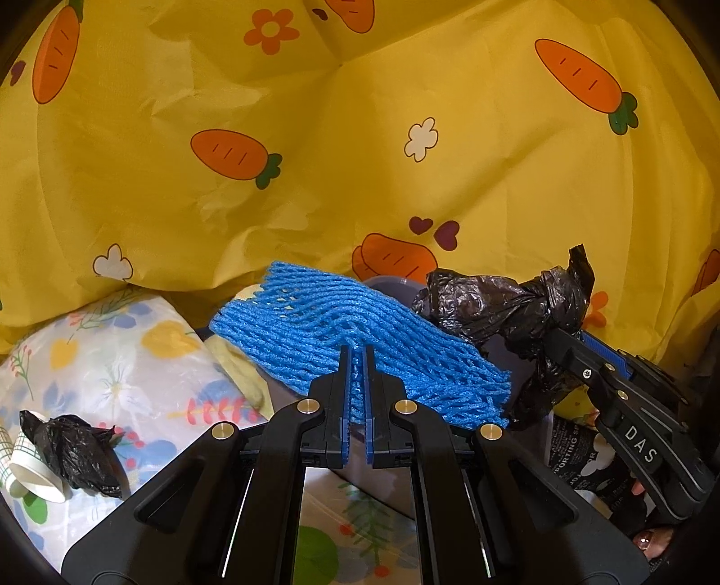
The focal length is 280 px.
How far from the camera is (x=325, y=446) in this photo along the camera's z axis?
0.065m

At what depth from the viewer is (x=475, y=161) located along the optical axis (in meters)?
0.320

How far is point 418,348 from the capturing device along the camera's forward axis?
0.439 feet

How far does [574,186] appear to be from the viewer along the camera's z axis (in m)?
0.255

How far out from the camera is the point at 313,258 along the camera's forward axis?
0.552m

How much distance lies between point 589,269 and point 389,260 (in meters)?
0.348

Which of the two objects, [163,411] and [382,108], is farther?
[382,108]

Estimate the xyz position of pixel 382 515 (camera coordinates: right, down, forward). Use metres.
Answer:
(0.020, 0.173, 0.154)

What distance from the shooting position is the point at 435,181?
0.357 metres

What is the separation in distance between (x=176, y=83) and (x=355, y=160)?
0.329 meters

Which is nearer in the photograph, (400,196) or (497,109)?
(497,109)

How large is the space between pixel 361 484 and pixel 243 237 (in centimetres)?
42.6

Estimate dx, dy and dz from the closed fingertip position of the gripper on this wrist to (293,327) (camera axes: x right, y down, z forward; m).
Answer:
(-0.032, -0.014, 0.008)

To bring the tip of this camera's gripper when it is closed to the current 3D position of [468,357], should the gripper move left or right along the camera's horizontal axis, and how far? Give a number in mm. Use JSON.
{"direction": "right", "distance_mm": 61}

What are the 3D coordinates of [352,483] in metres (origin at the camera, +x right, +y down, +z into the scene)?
(-0.003, 0.156, 0.177)

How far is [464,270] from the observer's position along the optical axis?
411 millimetres

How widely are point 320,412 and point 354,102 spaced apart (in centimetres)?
47.2

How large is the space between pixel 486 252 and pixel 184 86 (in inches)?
20.57

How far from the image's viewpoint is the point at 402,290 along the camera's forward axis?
0.345 metres

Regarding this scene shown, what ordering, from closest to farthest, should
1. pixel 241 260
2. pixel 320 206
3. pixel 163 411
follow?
1. pixel 163 411
2. pixel 241 260
3. pixel 320 206

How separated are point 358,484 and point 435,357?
0.423 ft

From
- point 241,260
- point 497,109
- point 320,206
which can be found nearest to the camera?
point 497,109

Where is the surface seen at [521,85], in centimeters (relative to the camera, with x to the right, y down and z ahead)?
(21.6, -26.4, 23.6)

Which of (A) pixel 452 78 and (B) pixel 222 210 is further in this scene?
(B) pixel 222 210

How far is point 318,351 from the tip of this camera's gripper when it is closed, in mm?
19

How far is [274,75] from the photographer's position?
1.070ft

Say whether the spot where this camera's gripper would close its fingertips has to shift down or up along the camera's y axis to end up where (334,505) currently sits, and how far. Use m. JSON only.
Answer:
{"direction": "down", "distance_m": 0.132}
